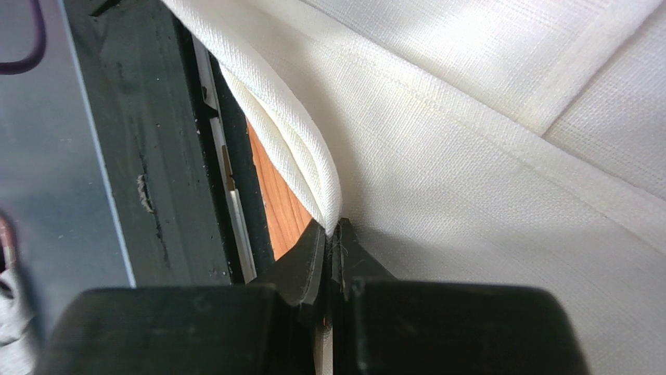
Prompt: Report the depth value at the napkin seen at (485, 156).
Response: 11.1 centimetres.

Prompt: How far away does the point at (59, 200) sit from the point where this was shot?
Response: 33.1 centimetres.

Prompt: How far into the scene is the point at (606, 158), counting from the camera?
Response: 9.7 centimetres.

